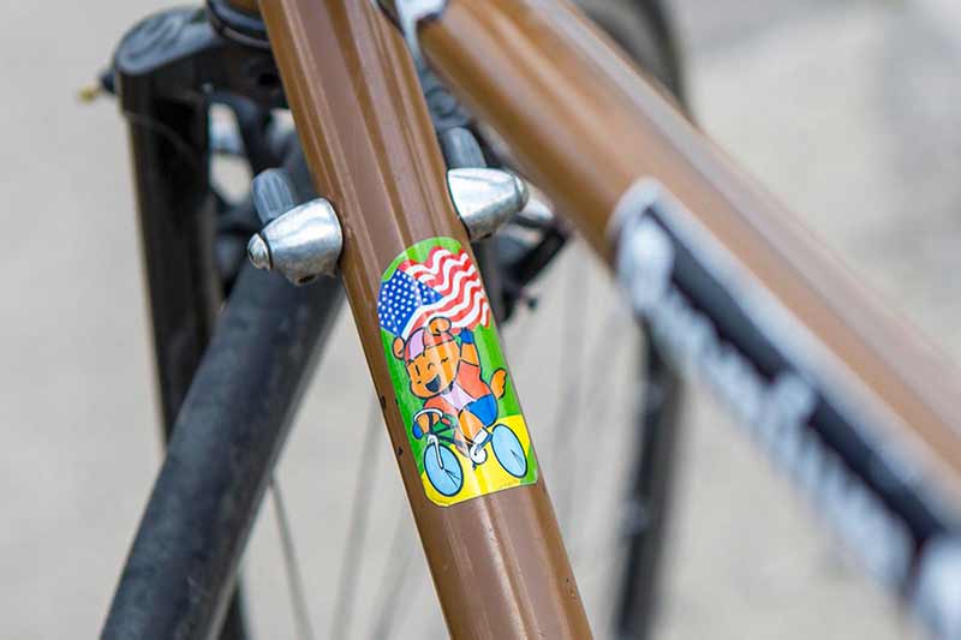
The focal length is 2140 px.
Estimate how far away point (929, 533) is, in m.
0.396
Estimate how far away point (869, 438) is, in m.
0.406
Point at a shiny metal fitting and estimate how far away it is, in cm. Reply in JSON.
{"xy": [299, 243], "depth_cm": 51.8}
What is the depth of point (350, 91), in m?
0.531
